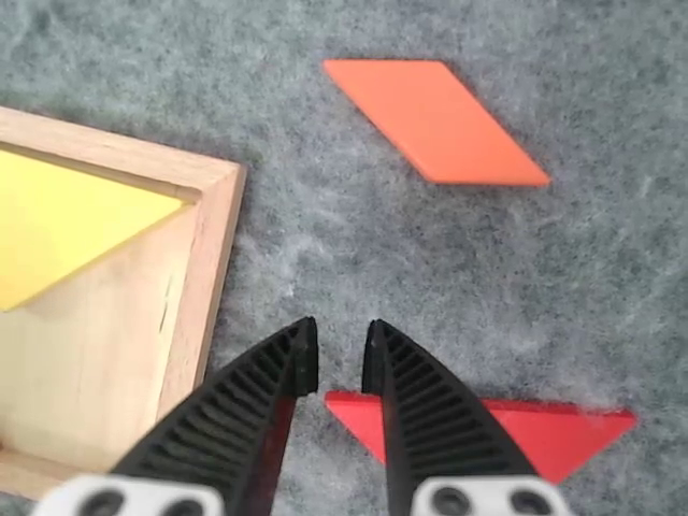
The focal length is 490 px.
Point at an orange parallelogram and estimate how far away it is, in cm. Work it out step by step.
Location: (435, 120)
Edges: (402, 154), (469, 91)
Apparent size = sqrt((469 - 402)^2 + (154 - 91)^2) = 92 px
Actual size: about 2.6 cm
Depth = focal length * actual size / apparent size = 490 * 2.6 / 92 = 13.8 cm
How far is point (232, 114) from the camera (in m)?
0.15
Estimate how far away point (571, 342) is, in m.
0.15
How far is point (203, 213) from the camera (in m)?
0.15
